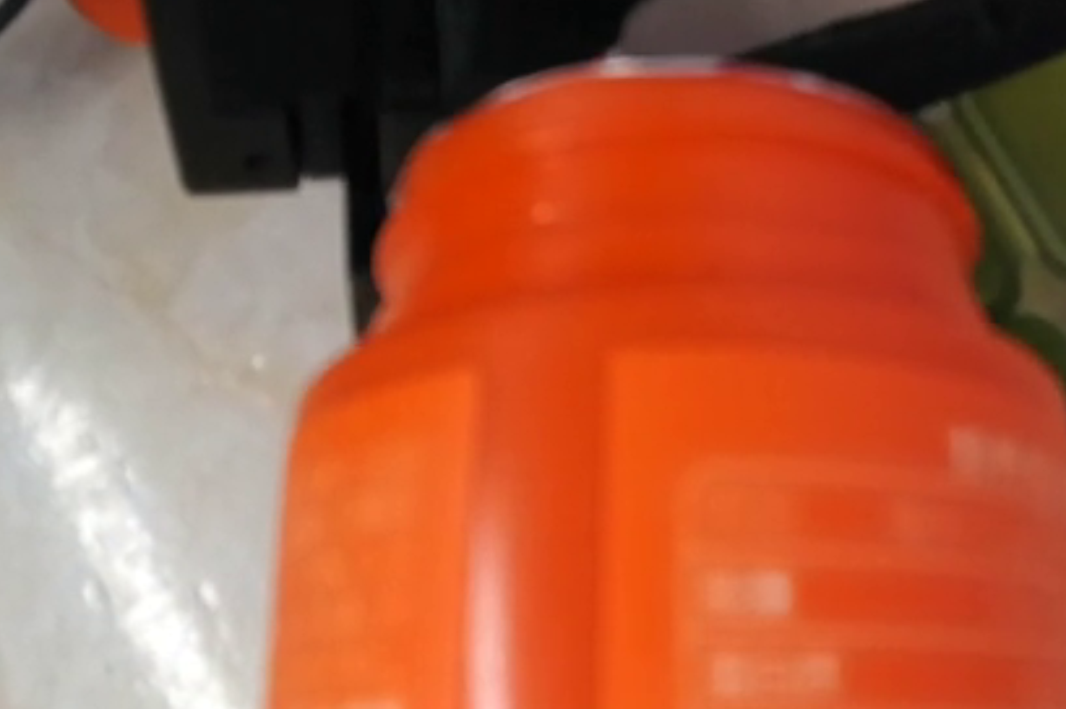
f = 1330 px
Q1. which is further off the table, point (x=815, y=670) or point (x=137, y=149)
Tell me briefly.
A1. It's point (x=815, y=670).

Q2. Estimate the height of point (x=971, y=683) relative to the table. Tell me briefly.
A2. It's 9 cm up.

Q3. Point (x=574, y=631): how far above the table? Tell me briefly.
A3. It's 10 cm up.

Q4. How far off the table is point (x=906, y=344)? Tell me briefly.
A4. It's 9 cm up.

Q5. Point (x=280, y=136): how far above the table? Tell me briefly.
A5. Its height is 4 cm.

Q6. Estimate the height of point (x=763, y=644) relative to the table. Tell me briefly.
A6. Its height is 10 cm.

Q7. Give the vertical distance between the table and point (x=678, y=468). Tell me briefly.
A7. Its height is 10 cm.

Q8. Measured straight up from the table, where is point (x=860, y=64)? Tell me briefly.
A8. Its height is 3 cm.

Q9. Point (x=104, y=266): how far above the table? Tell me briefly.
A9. It's 0 cm up.

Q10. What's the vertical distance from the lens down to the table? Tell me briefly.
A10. It's 16 cm up.

